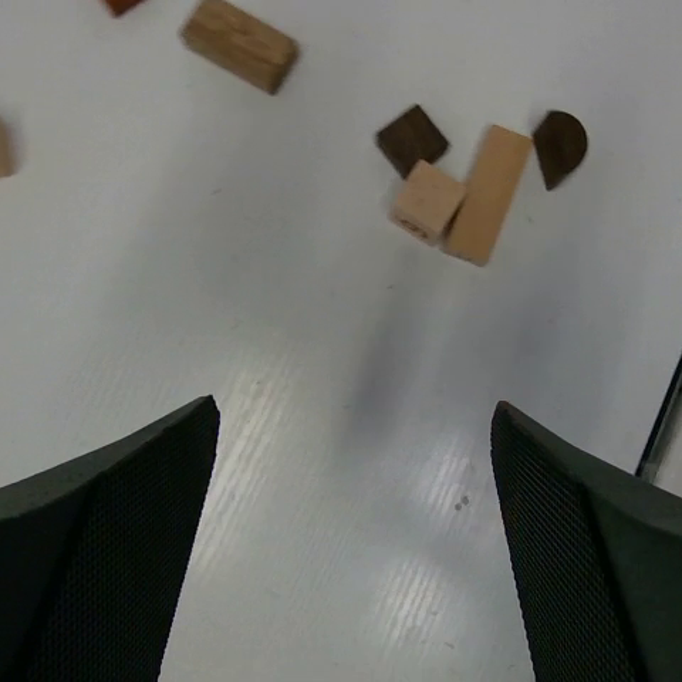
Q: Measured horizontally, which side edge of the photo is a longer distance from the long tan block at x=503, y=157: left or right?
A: Left.
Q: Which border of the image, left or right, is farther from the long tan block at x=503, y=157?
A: Left.
